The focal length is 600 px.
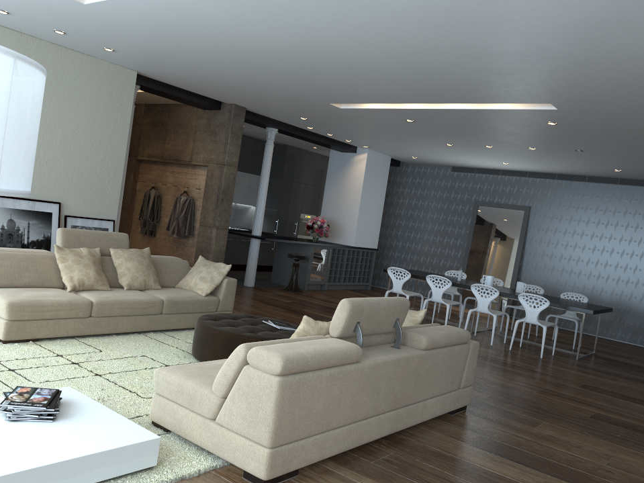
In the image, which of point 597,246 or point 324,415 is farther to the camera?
point 597,246

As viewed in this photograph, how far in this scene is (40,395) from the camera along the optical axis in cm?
319

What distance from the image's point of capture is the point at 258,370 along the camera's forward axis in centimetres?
314

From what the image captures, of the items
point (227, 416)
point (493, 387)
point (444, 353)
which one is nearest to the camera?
point (227, 416)

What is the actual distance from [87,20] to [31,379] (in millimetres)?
3558

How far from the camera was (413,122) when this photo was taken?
865 cm

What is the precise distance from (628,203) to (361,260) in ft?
17.5

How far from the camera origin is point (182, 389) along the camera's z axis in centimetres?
347

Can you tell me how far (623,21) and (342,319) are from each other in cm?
268

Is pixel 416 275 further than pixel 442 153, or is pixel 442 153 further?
pixel 442 153

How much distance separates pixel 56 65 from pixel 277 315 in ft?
13.8

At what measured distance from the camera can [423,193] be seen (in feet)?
44.6

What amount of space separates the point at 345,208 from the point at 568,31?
28.2 ft

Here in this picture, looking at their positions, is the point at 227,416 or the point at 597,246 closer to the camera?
the point at 227,416

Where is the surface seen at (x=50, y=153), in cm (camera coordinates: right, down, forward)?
(-327, -106, 717)

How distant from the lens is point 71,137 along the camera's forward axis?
7.35 m

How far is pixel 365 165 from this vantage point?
12.4 metres

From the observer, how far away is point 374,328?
159 inches

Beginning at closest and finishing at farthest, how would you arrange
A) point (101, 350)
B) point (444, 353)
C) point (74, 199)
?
point (444, 353) < point (101, 350) < point (74, 199)

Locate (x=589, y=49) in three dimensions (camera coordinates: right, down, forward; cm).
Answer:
(204, -146, 452)

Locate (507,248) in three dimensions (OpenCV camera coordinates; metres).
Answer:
(3.81, 0.15, 12.24)

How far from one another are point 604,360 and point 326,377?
6.74 m

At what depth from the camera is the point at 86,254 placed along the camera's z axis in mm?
5897
